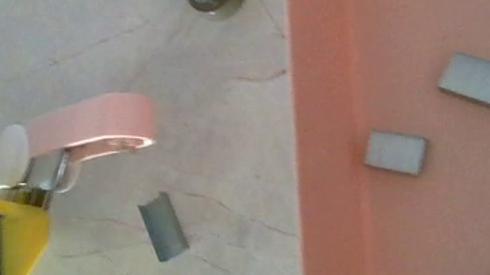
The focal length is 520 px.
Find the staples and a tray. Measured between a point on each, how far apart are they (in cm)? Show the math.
Staples: pixel (480, 80), depth: about 16.0 cm
Tray: pixel (324, 145), depth: about 16.2 cm
Difference in the image plane: about 5.2 cm
Depth difference = 16.2 - 16.0 = 0.2 cm
Straight-line distance = sqrt(difference in the image plane^2 + depth difference^2) = sqrt(5.2^2 + 0.2^2) = 5.2 cm
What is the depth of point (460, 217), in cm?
16.2
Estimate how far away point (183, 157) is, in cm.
22.2
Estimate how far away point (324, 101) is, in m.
0.166
